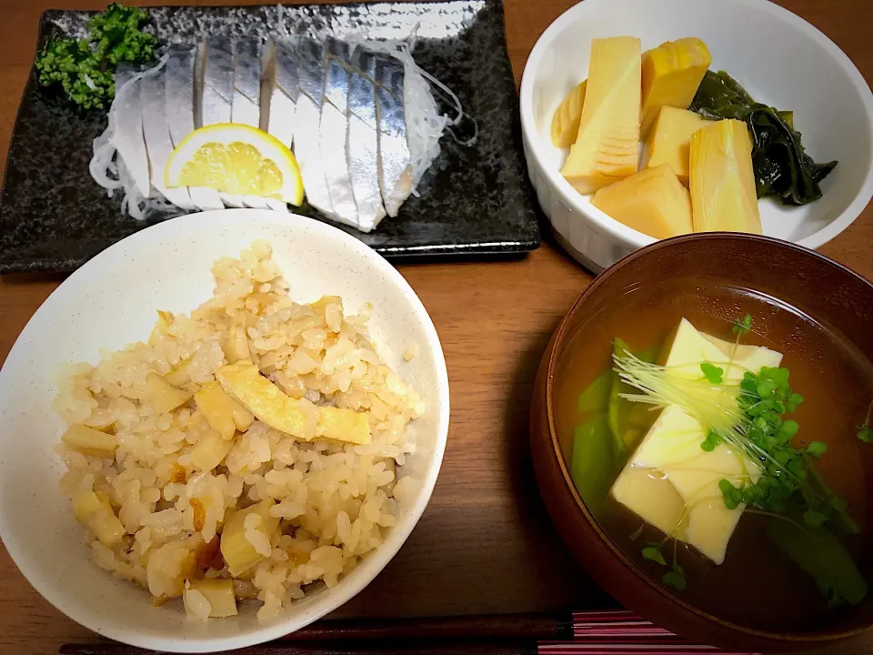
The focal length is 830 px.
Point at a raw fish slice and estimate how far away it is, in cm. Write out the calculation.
Location: (336, 133)
Edge pixels: (333, 38), (344, 222)
Span in pixels = √((344 - 333)² + (222 - 38)²) = 184 px
Physical span ≈ 7.1 cm
Depth = focal length × physical span / span in pixels = 830 × 7.1 / 184 = 32.0 cm
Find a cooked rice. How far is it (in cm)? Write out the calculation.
Location: (259, 458)
Edge pixels: (85, 526), (398, 376)
Span in pixels = √((398 - 85)² + (526 - 376)²) = 347 px
Physical span ≈ 9.9 cm
Depth = focal length × physical span / span in pixels = 830 × 9.9 / 347 = 23.7 cm
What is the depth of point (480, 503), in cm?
26.1
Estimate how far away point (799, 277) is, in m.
0.23
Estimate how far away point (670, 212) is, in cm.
27.3
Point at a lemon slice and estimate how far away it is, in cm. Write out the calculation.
Location: (235, 163)
Edge pixels: (172, 154), (299, 174)
Span in pixels = √((299 - 172)² + (174 - 154)²) = 129 px
Physical span ≈ 4.8 cm
Depth = focal length × physical span / span in pixels = 830 × 4.8 / 129 = 30.9 cm
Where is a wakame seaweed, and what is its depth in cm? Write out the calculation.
Location: (766, 140)
Edge pixels: (706, 75), (817, 198)
Span in pixels = √((817 - 706)² + (198 - 75)²) = 166 px
Physical span ≈ 6.1 cm
Depth = focal length × physical span / span in pixels = 830 × 6.1 / 166 = 30.5 cm
